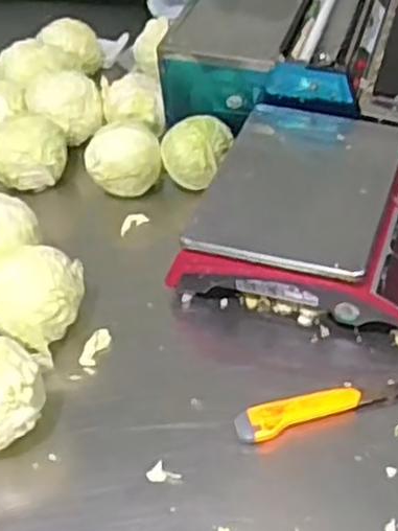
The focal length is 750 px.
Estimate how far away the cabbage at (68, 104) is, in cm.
112.1
